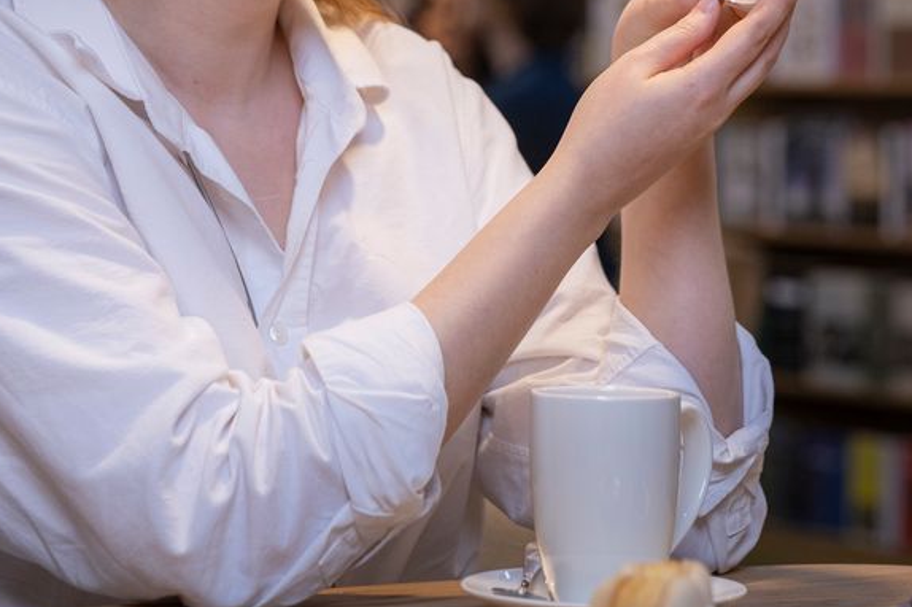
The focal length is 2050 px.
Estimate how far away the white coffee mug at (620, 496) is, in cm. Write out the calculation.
Opposite edges: (582, 385), (582, 606)
Physical size ≈ 12.7 cm
Size in pixels = 606 - 385 = 221 px
Depth = focal length × physical size / size in pixels = 2050 × 12.7 / 221 = 117.8 cm
